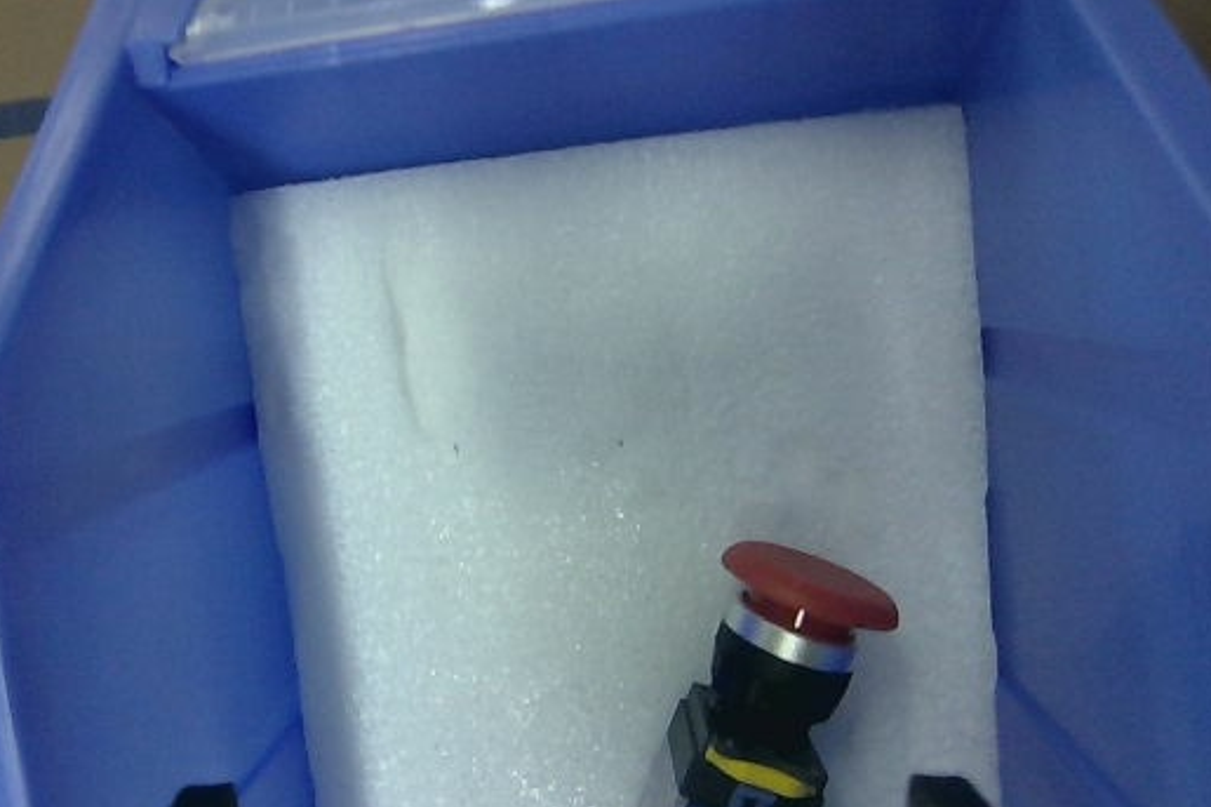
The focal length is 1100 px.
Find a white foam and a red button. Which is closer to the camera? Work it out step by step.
White foam: at (553, 375), depth ≈ 27.0 cm
Red button: at (798, 589), depth ≈ 23.0 cm
Depths: 23.0 < 27.0
Closer: red button
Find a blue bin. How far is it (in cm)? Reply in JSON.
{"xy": [99, 551], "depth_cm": 20.7}
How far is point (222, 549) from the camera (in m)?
0.26
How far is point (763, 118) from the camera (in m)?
0.25
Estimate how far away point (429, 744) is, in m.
0.29
